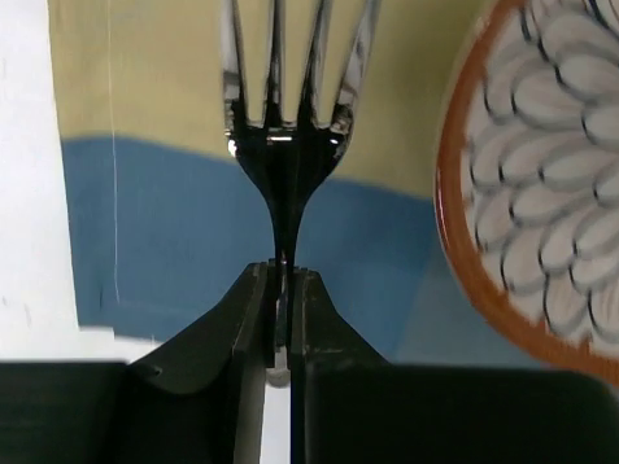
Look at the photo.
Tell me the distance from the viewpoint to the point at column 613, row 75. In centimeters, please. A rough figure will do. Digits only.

17

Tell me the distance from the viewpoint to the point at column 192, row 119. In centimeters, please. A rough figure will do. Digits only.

19

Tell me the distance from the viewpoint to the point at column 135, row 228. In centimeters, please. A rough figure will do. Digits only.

22

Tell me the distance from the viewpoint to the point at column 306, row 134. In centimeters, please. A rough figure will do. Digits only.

13

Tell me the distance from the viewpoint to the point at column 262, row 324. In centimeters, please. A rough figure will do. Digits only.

11

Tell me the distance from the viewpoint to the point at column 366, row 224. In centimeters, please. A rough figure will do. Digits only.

21

